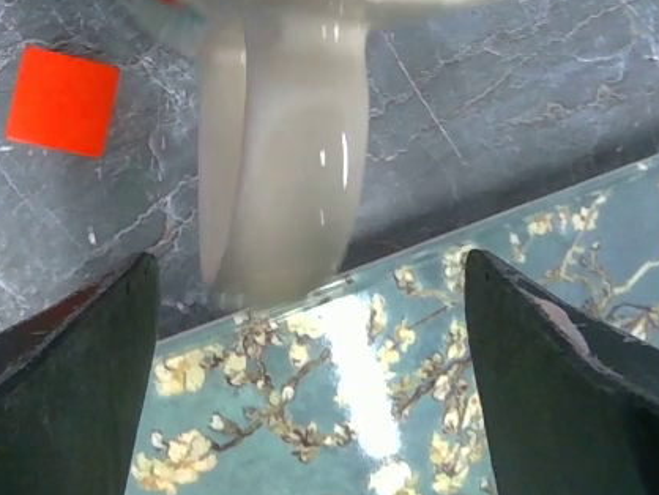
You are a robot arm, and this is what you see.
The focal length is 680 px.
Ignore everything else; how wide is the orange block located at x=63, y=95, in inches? ~1.0 in
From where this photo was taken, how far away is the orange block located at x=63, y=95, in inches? ~7.0 in
